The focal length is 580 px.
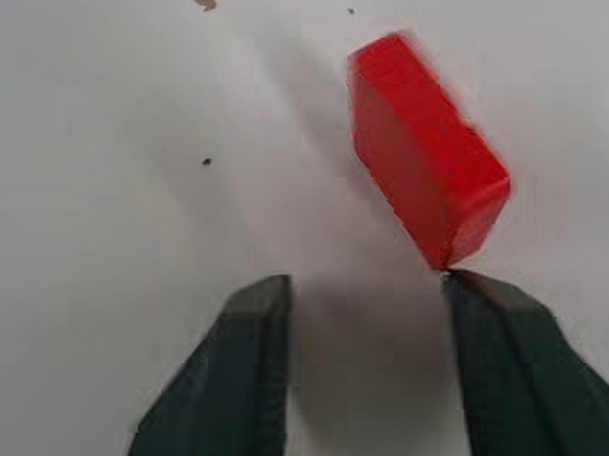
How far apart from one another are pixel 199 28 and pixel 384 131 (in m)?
0.056

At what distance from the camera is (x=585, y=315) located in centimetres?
10.7

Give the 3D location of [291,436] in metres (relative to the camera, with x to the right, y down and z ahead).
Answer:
(-0.002, 0.035, 0.097)

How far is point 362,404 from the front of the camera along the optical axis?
0.324ft

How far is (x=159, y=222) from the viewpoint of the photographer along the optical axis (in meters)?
0.114

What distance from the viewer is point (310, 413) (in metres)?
0.099

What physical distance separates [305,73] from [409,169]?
4.1 cm

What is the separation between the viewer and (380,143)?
0.321 ft

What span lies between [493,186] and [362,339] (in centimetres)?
3.8

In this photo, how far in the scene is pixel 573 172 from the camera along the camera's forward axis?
0.117 meters

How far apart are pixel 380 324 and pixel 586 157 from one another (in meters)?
0.058

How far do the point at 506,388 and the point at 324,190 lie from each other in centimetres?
5.7

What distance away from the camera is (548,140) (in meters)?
0.120

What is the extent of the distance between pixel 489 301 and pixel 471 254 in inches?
1.24

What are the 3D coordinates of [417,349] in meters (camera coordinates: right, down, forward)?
(0.021, 0.022, 0.102)

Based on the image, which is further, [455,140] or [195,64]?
[195,64]

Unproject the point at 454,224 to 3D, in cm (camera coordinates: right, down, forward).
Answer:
(2.3, -0.1, 8.7)

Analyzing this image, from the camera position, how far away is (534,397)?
61 millimetres

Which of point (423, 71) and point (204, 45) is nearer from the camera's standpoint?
point (423, 71)

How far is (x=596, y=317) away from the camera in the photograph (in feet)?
0.350

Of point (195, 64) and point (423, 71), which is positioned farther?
point (195, 64)
